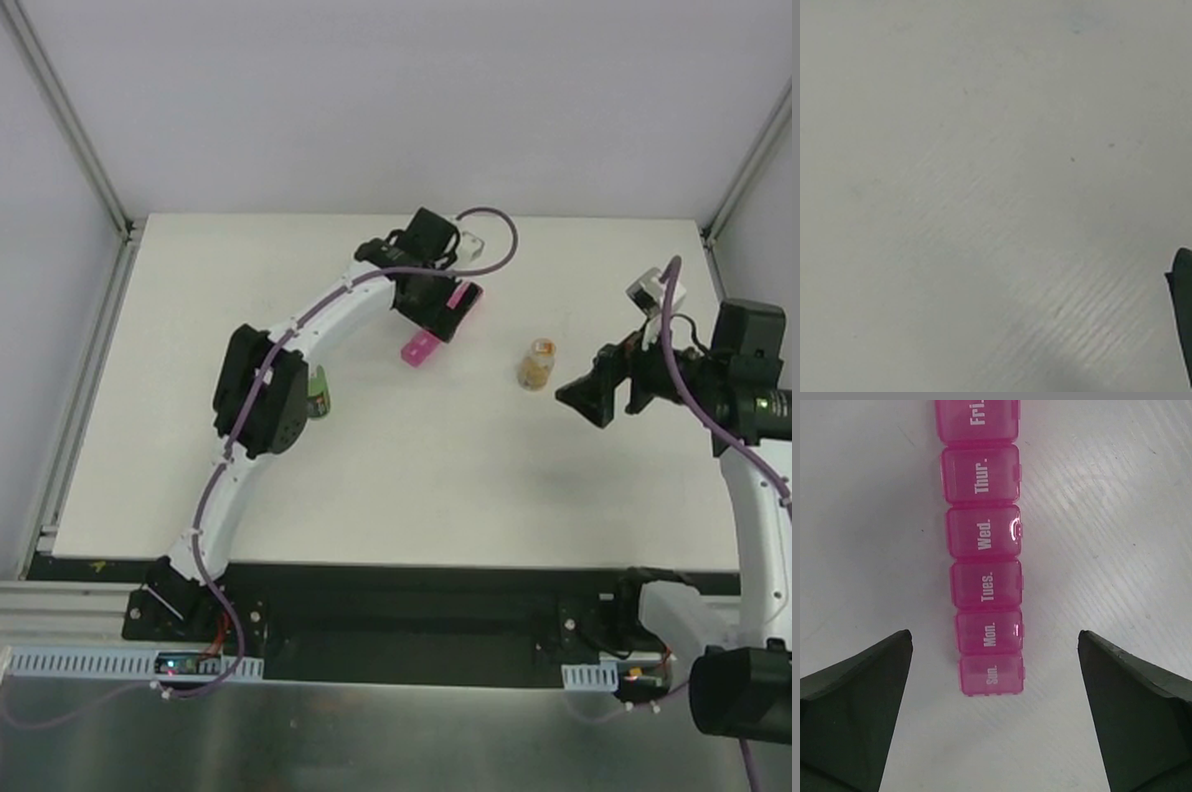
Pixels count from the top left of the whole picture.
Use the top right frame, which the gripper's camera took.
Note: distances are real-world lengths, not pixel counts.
Question: How far would I have to move to get from pixel [848, 113] to pixel [848, 298] in a straight line?
Answer: 12.1 cm

Question: depth of pixel [1057, 21]
Answer: 43.1 cm

Question: Compute the depth of pixel [1025, 282] in camera coordinates.
Answer: 39.5 cm

Question: What is the depth value of pixel [932, 306]?
Answer: 40.4 cm

Question: Tell me if pixel [848, 113] is beyond 100 cm from the camera. Answer yes or no.
Answer: No

Question: Determine whether pixel [848, 298] is positioned at a distance of less than 80 cm from the camera. Answer yes or no.
Answer: Yes

Question: Compute the depth of pixel [975, 101] in camera coordinates.
Answer: 43.1 cm

